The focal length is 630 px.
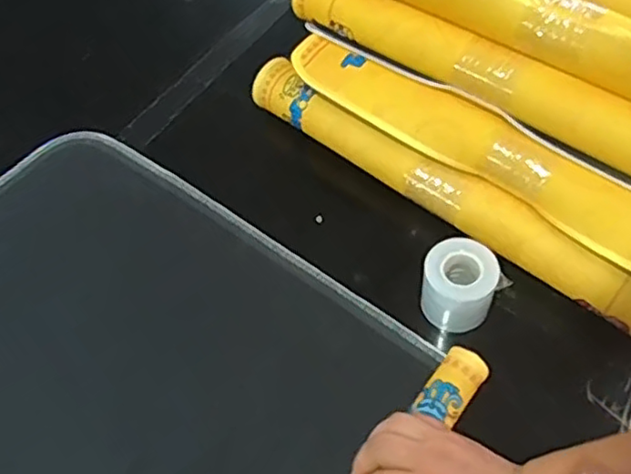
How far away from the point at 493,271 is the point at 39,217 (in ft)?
1.639

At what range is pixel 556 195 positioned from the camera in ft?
1.855

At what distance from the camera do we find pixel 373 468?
471 millimetres

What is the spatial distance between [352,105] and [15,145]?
0.444 metres

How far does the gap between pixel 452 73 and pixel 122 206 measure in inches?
15.37

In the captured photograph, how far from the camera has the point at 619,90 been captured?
1.732 feet

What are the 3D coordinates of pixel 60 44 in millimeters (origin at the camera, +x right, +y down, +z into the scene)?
(-362, -274, 900)

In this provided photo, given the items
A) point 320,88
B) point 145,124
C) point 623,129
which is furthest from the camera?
point 145,124

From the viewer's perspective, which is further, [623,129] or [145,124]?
[145,124]

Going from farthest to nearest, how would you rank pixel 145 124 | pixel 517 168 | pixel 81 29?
pixel 81 29, pixel 145 124, pixel 517 168

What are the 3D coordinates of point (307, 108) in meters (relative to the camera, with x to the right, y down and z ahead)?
(-0.009, -0.143, 0.697)

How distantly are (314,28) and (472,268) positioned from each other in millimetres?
318

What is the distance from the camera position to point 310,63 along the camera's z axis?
67.5 cm

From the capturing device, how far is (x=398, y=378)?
22.53 inches

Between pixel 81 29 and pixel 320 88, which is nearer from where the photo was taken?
pixel 320 88

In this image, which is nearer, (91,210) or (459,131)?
(459,131)

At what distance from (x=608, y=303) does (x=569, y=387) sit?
0.083 meters

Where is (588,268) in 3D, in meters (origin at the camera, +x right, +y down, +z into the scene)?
(0.246, 0.028, 0.559)

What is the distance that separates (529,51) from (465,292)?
226 mm

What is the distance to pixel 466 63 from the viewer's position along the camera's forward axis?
1.955 feet

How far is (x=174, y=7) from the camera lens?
0.938 meters

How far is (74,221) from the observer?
2.352 ft

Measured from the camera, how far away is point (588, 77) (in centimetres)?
53.8
